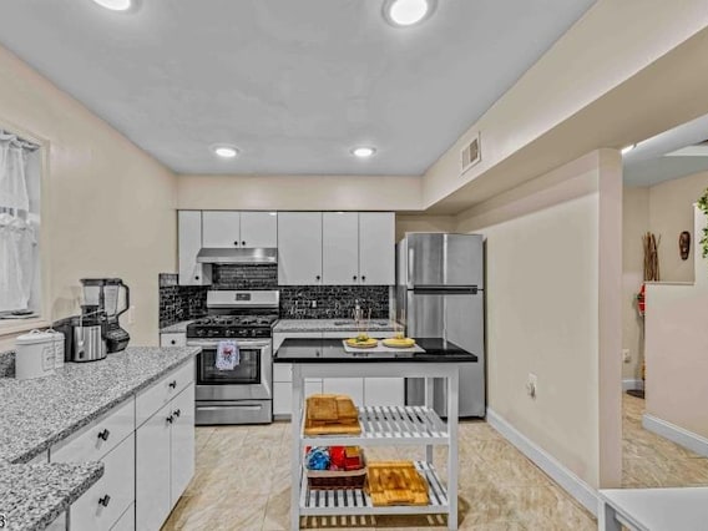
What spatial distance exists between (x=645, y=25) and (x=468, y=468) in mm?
2754

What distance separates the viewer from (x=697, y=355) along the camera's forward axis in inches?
134

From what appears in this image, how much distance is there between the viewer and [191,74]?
7.14 feet

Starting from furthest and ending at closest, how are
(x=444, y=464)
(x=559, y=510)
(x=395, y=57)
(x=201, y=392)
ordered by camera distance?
(x=201, y=392)
(x=444, y=464)
(x=559, y=510)
(x=395, y=57)

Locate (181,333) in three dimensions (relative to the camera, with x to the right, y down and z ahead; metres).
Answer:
(-1.61, 0.63, 3.85)

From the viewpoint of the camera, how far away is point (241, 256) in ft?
14.0

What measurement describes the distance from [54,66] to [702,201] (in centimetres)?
433

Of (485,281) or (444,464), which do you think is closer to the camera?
(444,464)

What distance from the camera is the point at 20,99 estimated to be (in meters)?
2.02

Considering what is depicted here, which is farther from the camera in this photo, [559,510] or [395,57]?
[559,510]

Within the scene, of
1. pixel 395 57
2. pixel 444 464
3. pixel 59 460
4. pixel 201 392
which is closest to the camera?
pixel 59 460

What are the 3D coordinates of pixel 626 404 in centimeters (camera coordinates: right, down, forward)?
(288, 148, 457)

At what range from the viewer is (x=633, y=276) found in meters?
5.07

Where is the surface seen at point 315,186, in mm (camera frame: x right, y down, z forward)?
(-404, -831, 4390)

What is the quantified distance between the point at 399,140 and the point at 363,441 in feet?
7.17

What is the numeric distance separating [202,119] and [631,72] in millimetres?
2386

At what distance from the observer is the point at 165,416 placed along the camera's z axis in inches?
84.6

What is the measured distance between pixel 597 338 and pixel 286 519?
2056mm

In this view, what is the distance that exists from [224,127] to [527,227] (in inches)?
93.7

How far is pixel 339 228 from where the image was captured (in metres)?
4.44

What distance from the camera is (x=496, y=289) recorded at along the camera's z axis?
3873 mm

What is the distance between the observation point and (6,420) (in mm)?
1335

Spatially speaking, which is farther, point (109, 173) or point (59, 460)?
point (109, 173)
